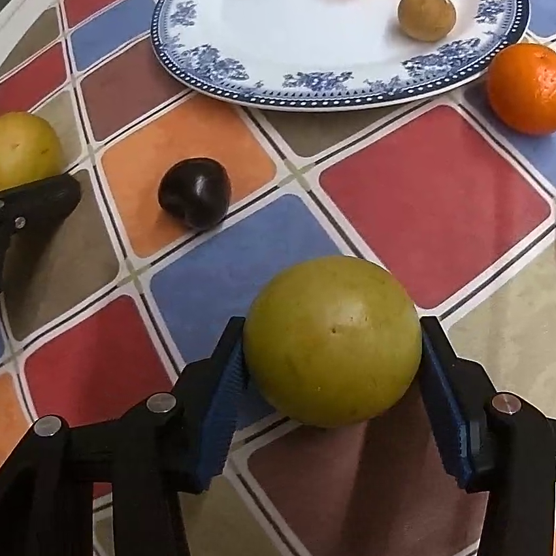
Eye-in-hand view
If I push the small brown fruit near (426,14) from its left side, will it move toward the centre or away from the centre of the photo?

away from the centre

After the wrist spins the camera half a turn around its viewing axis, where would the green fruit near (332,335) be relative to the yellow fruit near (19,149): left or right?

left

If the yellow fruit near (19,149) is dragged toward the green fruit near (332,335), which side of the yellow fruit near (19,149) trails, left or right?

left

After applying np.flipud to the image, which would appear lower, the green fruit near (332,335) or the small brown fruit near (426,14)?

the small brown fruit

